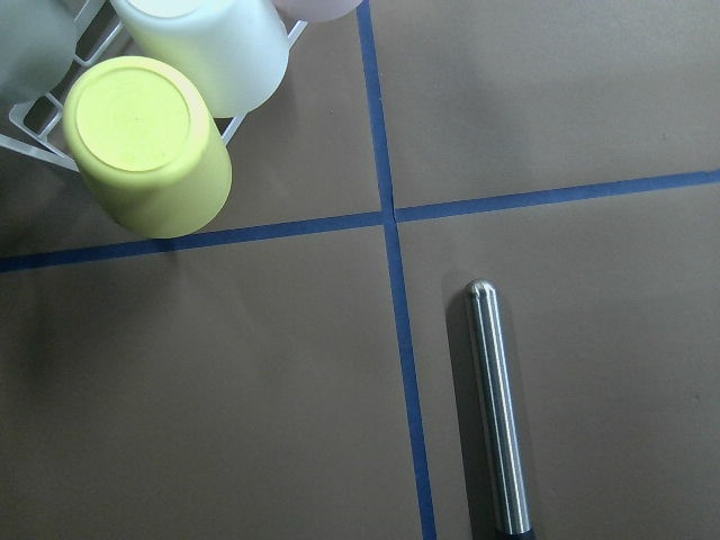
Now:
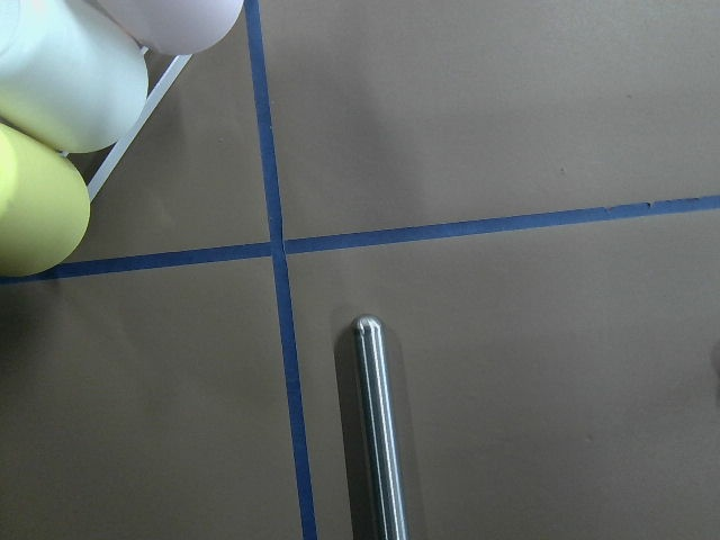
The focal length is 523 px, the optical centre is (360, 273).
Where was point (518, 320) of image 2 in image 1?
[625, 283]
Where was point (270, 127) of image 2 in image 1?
[379, 99]
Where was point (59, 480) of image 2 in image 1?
[178, 449]
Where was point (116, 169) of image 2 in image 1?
[231, 142]
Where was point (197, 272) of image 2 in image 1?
[311, 242]
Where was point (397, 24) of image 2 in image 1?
out of view
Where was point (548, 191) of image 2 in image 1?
[651, 156]
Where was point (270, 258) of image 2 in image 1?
[381, 226]
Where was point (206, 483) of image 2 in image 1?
[322, 448]
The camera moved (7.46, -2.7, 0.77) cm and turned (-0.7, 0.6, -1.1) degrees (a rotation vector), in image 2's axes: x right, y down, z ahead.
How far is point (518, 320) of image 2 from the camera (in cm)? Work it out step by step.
Same point in image 1: (625, 283)
Lens distortion: small
Corrected for the turn = (625, 283) rotated by (0.7, -0.6, 1.1) degrees = (618, 282)
Shift in x = 618 - 518 = 100 px
Pixels from centre = 618 - 360 = 258 px
Depth = (focal length * move right - pixels from centre * move ahead) / shift = (523 * 7.46 - 258 * 0.77) / 100 = (3901.58 - 198.66) / 100 = 3702.92 / 100 = 37.0 cm
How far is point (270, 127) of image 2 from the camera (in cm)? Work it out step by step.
Same point in image 1: (379, 99)
Lens distortion: small
Corrected for the turn = (379, 99) rotated by (0.7, -0.6, 1.1) degrees = (377, 92)
Shift in x = 377 - 270 = 107 px
Pixels from centre = 377 - 360 = 17 px
Depth = (focal length * move right - pixels from centre * move ahead) / shift = (523 * 7.46 - 17 * 0.77) / 107 = (3901.58 - 13.09) / 107 = 3888.49 / 107 = 36.3 cm
